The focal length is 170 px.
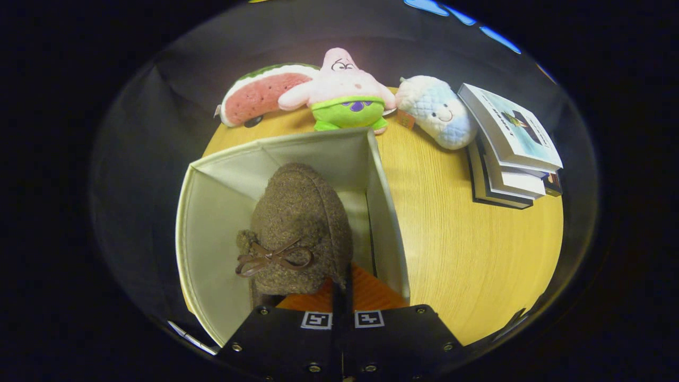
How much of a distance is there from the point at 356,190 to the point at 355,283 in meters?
0.177

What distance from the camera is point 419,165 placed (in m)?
0.300

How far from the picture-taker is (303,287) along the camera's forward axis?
9.8 cm

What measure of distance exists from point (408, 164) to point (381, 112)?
0.121 meters

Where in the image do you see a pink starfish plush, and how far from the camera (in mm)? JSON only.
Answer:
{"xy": [345, 90], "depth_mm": 230}

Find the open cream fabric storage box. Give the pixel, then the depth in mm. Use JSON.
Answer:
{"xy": [207, 212], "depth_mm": 153}

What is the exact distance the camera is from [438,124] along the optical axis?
0.248 metres

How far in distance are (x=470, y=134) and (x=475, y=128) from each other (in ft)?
0.072

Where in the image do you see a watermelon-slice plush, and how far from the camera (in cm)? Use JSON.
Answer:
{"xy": [260, 95], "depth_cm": 27.9}

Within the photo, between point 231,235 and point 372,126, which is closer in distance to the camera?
point 231,235

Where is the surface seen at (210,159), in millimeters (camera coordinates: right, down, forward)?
(-136, -44, 135)

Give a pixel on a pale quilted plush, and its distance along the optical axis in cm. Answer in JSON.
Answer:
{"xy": [437, 109], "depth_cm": 23.2}

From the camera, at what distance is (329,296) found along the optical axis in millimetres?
90

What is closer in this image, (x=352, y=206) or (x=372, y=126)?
(x=352, y=206)

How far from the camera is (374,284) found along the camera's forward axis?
0.341 feet

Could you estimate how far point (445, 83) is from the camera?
0.738 feet

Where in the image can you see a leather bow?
[269, 257]

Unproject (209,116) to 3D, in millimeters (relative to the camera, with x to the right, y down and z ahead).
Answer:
(-598, -412, 510)

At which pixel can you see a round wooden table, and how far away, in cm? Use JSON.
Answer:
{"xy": [467, 244], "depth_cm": 24.5}

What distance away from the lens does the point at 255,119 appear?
0.370 metres

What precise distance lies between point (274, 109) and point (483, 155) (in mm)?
463

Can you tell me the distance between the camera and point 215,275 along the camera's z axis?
0.138 metres

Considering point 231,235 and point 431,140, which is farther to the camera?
point 431,140
